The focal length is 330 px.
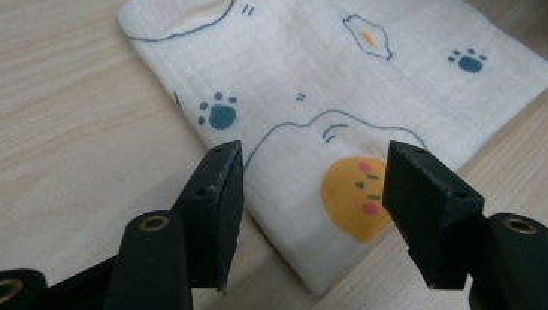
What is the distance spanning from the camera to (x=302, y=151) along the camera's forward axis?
122 millimetres

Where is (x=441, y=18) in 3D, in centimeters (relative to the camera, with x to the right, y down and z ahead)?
(8.4, -6.9, 15.7)

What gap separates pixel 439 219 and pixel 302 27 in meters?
0.105

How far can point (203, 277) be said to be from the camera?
7.2cm

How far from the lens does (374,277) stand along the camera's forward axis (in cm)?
11.6

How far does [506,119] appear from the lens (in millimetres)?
133

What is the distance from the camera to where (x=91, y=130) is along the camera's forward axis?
13.1 cm

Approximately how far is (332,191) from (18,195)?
0.111m

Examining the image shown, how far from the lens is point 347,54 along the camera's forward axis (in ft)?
0.449

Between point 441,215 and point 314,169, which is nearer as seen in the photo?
point 441,215

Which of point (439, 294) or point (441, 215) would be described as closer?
point (441, 215)

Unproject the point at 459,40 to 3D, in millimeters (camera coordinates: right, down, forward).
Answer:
(90, -56, 153)

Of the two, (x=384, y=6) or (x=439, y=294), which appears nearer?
(x=439, y=294)

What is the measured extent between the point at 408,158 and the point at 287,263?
57mm

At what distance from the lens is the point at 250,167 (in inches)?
4.62

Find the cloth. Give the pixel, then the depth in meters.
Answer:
(329,94), 0.132 meters

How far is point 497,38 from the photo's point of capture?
15.2 cm

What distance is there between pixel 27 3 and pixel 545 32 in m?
0.281
